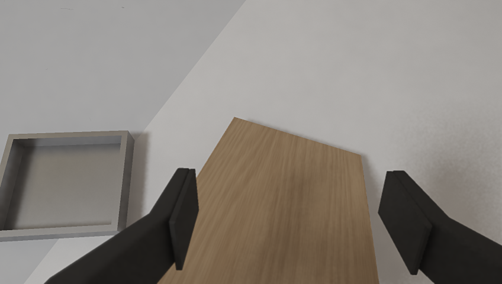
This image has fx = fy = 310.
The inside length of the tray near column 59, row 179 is 7.2 cm.
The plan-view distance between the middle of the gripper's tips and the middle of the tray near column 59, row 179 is 13.6 cm.
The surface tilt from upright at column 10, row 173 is 0 deg.
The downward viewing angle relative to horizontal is 65 deg.
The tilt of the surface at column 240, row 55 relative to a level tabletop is 0 deg.
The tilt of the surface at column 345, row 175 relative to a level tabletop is 33 deg.
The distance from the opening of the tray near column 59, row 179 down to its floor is 1.3 cm.
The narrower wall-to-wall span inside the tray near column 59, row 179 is 6.2 cm.
